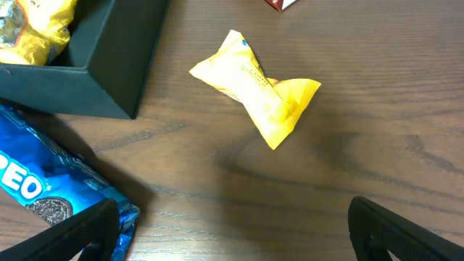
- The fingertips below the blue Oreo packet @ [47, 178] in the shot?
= yes
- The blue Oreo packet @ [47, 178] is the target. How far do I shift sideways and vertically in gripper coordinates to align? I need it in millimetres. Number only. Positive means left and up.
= 130, -30
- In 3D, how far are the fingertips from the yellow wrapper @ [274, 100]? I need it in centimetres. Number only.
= 11.3
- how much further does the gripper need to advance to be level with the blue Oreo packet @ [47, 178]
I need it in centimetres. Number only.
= 6.4
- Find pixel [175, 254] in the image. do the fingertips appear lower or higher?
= higher
